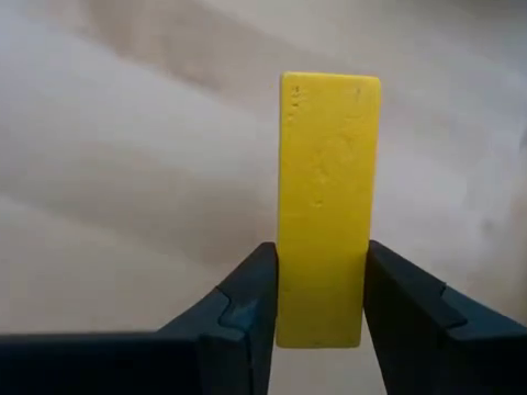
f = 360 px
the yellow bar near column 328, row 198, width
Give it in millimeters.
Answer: ~24 millimeters
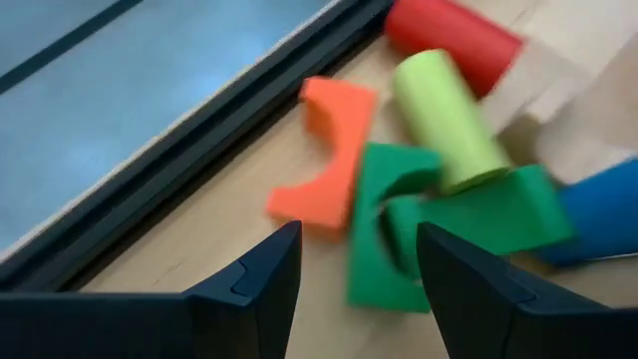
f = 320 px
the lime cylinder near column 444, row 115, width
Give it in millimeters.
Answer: ~29 millimeters
